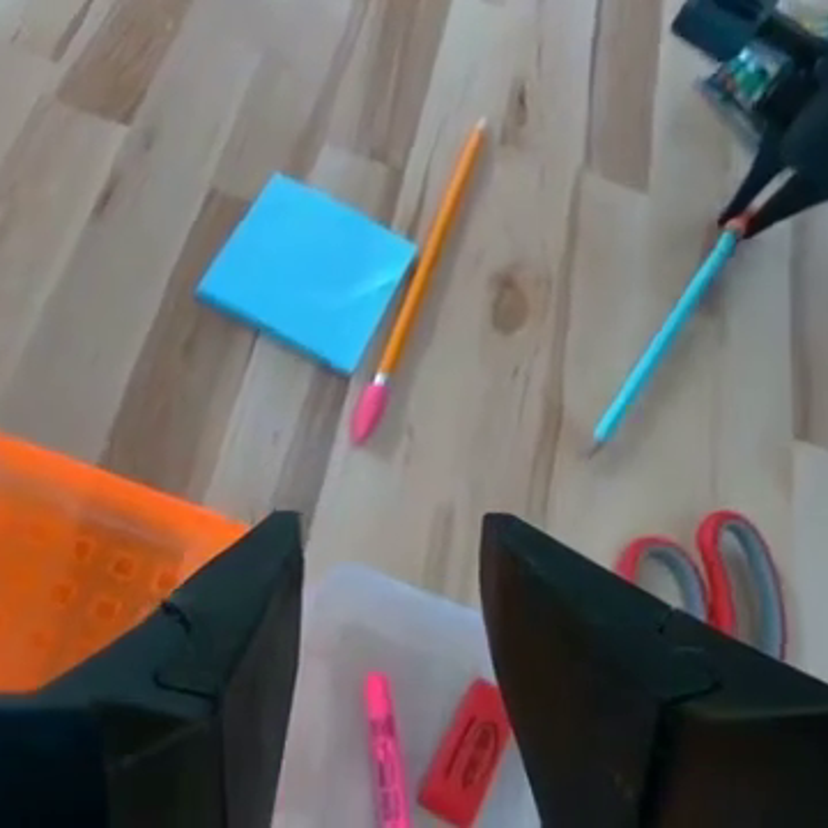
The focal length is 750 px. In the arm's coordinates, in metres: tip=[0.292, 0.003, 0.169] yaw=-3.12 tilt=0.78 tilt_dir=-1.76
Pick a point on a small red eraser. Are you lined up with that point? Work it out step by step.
Small red eraser: at (472, 748)
Where the gripper would land if it went straight down: (263, 667)
Offset right in the picture ≈ 0.077 m
Offset up in the picture ≈ -0.029 m
Picture right, in the arm's axes = (cos(yaw), sin(yaw)) = (cos(-3.12), sin(-3.12)) = (-1.000, -0.022)
Picture up, in the arm's axes = (-sin(yaw), cos(yaw)) = (0.022, -1.000)
Move = offset right × picture right + offset up × picture up = 0.077 × (-1.000, -0.022) + (-0.029) × (0.022, -1.000) = (-0.078, 0.027) m
Goal = tip + move = (0.292, 0.003) + (-0.078, 0.027) = (0.214, 0.030) m
Length of the move = √((-0.078)² + 0.027²) = 0.083 m
Lined up (within 0.02 m)? 0.083 ≥ 0.02, so no
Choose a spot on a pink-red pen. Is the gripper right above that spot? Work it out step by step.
Pink-red pen: at (389, 783)
Where the gripper would land if it went straight down: (263, 667)
Offset right in the picture ≈ 0.046 m
Offset up in the picture ≈ -0.040 m
Picture right, in the arm's axes = (cos(yaw), sin(yaw)) = (cos(-3.12), sin(-3.12)) = (-1.000, -0.022)
Picture up, in the arm's axes = (-sin(yaw), cos(yaw)) = (0.022, -1.000)
Move = offset right × picture right + offset up × picture up = 0.046 × (-1.000, -0.022) + (-0.040) × (0.022, -1.000) = (-0.047, 0.039) m
Goal = tip + move = (0.292, 0.003) + (-0.047, 0.039) = (0.245, 0.042) m
Length of the move = √((-0.047)² + 0.039²) = 0.061 m
Lined up (within 0.02 m)? 0.061 ≥ 0.02, so no
